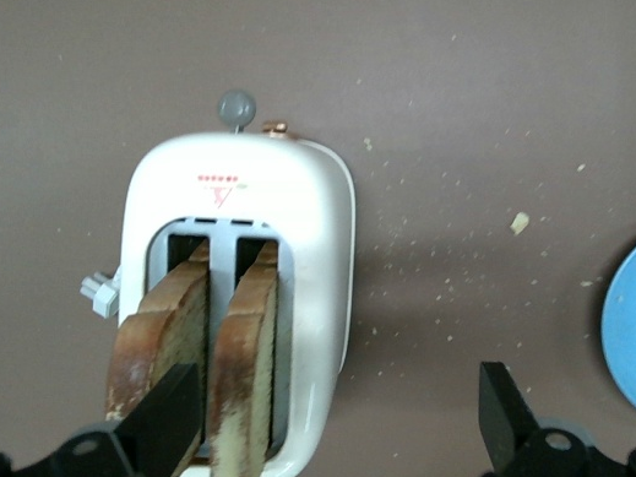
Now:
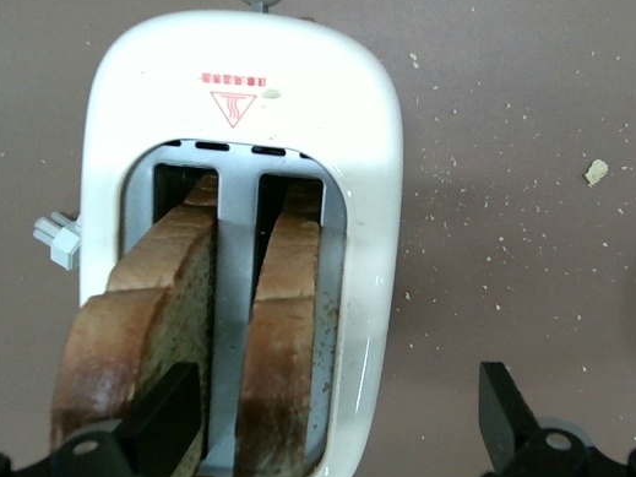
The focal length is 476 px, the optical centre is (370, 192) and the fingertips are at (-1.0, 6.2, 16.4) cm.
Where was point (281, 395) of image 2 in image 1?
[235, 367]
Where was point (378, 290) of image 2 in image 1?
[320, 314]
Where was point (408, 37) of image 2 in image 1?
[362, 127]
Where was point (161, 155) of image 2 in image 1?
[172, 228]
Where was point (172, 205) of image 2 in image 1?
[180, 261]
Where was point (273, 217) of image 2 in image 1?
[247, 266]
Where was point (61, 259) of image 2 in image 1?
[101, 309]
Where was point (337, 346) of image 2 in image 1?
[292, 354]
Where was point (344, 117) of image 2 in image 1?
[290, 198]
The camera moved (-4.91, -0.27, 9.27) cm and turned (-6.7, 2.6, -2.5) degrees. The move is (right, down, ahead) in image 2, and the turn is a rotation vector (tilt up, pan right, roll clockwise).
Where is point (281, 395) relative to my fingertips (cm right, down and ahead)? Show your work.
Match in image 1: (235, 367)
Lens distortion: small
Without the rotation = (235, 367) rotated by (6.7, -2.6, 2.5) degrees = (210, 302)
Disparity in y = 302 - 395 = -93 px
Pixels from centre = 302 - 192 = 110 px
Depth = (focal length * move down - pixels from centre * move ahead) / disparity = (476 * (-0.27) - 110 * 9.27) / (-93) = (-128.52 - 1019.7) / (-93) = -1148.22 / (-93) = 12.3 cm
Right of the camera = (x - centre x) * depth / focal length = (281 - 370) * 12.3 / 476 = -2.3 cm
Down from the camera = (y - centre y) * depth / focal length = (395 - 192) * 12.3 / 476 = 5.2 cm
Offset = (right, down, depth) - fingertips = (-2.3, 5.2, 12.3) - (-1.0, 6.2, 16.4) = (-1.3, -1.0, -4.1) cm
Between the fingers? maybe
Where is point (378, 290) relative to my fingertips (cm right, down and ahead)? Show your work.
Match in image 1: (320, 314)
Lens distortion: small
Without the rotation = (320, 314) rotated by (6.7, -2.6, 2.5) degrees = (295, 254)
Disparity in x = 295 - 378 = -83 px
Pixels from centre = 295 - 370 = -75 px
Depth = (focal length * move right - pixels from centre * move ahead) / disparity = (476 * (-4.91) - (-75) * 9.27) / (-83) = (-2337.16 - (-695.25)) / (-83) = -1641.91 / (-83) = 19.8 cm
Right of the camera = (x - centre x) * depth / focal length = (378 - 370) * 19.8 / 476 = 0.3 cm
Down from the camera = (y - centre y) * depth / focal length = (290 - 192) * 19.8 / 476 = 4.1 cm
Offset = (right, down, depth) - fingertips = (0.3, 4.1, 19.8) - (-1.0, 6.2, 16.4) = (1.3, -2.1, 3.4) cm
Between the fingers? no
